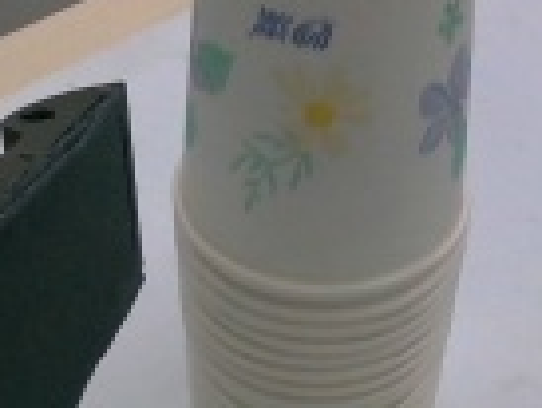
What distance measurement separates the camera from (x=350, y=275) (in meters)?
0.185

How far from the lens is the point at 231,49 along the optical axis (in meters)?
0.163

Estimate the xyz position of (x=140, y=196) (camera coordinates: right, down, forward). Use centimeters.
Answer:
(-5.1, -0.4, 35.9)

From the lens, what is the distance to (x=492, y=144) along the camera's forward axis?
0.385m

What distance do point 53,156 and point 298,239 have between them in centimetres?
9.6

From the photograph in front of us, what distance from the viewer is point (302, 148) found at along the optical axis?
6.60 inches

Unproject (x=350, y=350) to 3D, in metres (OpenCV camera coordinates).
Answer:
(0.019, 0.033, 0.199)

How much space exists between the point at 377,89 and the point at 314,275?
0.151ft

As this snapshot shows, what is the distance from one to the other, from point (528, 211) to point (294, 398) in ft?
0.585

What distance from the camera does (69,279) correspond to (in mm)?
90

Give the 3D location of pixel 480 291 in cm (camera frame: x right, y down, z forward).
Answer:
(7.9, 3.3, 32.0)

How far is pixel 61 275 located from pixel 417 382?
154mm

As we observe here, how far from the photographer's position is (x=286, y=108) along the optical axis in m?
0.163

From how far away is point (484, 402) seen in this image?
284mm

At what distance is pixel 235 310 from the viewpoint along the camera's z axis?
7.91 inches

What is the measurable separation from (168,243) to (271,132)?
7.03 inches

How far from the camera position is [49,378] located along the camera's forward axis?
0.086m
